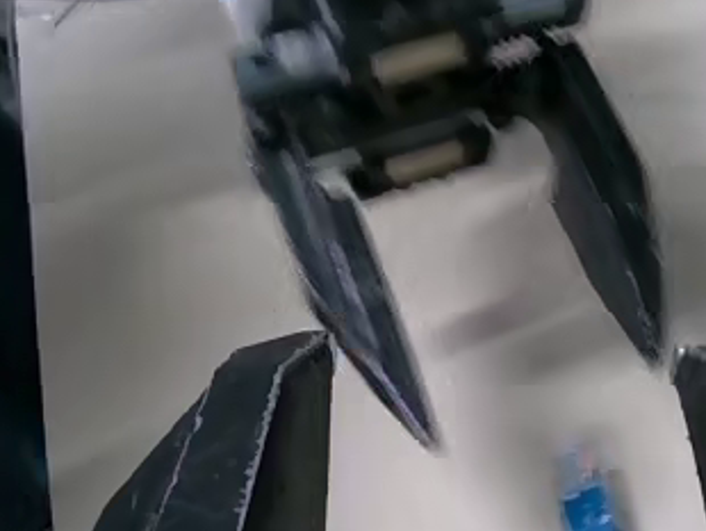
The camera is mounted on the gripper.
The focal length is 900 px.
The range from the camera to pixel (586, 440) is 8 in.
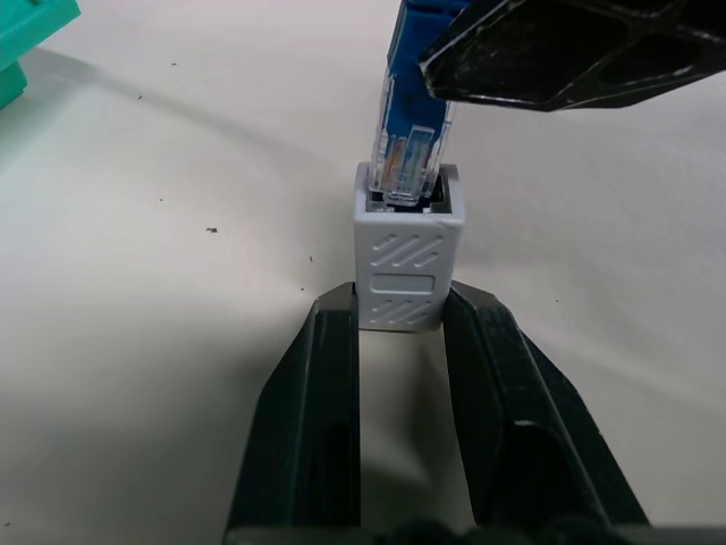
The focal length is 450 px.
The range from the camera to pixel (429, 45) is 3 in.
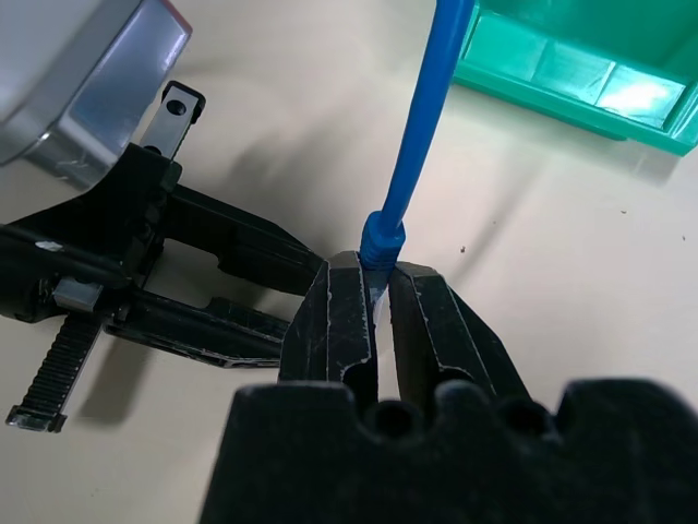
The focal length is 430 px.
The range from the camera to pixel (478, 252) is 7 in.
